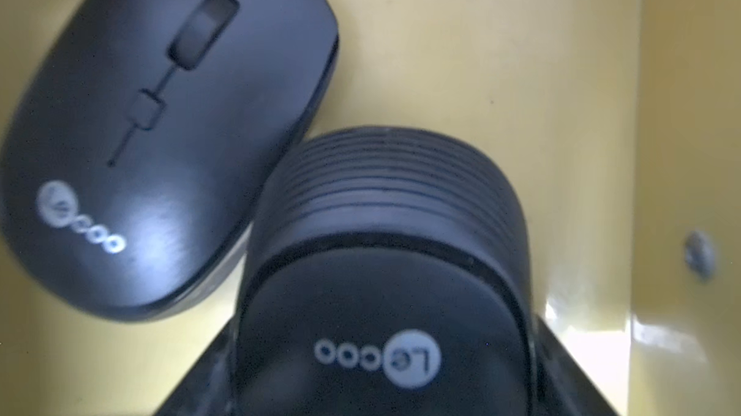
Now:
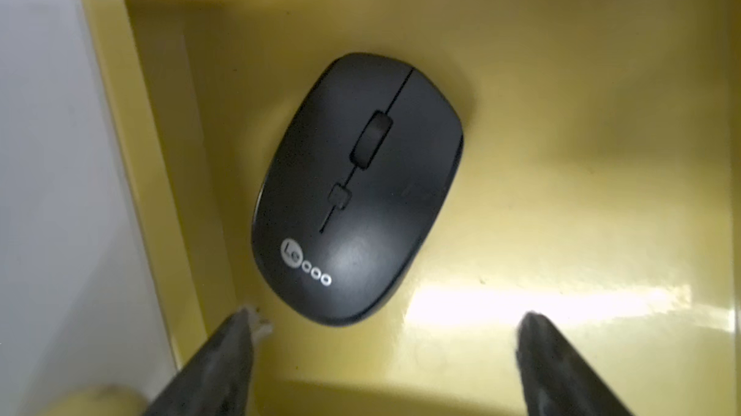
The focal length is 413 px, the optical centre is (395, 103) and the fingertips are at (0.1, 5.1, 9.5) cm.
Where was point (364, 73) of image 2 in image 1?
out of view
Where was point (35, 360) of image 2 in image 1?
out of view
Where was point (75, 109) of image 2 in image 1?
out of view
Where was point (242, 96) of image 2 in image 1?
out of view
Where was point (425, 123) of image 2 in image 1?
[287, 15]
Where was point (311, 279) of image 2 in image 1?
[87, 243]
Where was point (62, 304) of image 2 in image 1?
out of view
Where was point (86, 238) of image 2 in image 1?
out of view
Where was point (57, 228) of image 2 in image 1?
out of view
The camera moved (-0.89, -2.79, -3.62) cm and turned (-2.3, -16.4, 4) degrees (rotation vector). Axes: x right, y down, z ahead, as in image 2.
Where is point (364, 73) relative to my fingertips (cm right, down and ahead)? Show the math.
Match in image 1: out of view, so can't triangulate
Depth by eye ≈ 14.2 cm
Right of the camera = (x - centre x) × depth / focal length = (364 - 395) × 14.2 / 413 = -1.1 cm
Down from the camera = (y - centre y) × depth / focal length = (73 - 103) × 14.2 / 413 = -1.0 cm
From the fingertips = (right, down, depth) - fingertips = (-1.1, -1.0, 14.2) - (0.1, 5.1, 9.5) = (-1.2, -6.1, 4.7) cm
Between the fingers? no
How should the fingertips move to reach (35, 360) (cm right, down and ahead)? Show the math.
Match in image 1: out of view, so can't triangulate
Depth by eye ≈ 8.5 cm
Right of the camera ≈ -7.4 cm
Down from the camera ≈ 4.9 cm
From the fingertips = (right, down, depth) - fingertips = (-7.4, 4.9, 8.5) - (0.1, 5.1, 9.5) = (-7.5, -0.2, -1.0) cm
Between the fingers? no
